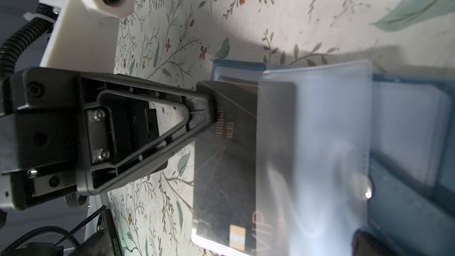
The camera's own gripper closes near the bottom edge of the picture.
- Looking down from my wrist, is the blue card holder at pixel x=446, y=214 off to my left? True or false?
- false
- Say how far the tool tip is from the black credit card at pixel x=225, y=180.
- about 0.046m
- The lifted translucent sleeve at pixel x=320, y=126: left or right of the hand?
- right
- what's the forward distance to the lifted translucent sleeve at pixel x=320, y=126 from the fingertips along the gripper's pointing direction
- about 0.027m
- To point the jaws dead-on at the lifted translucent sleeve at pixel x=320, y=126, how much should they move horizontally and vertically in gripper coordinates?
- right by 0.038m / up by 0.034m
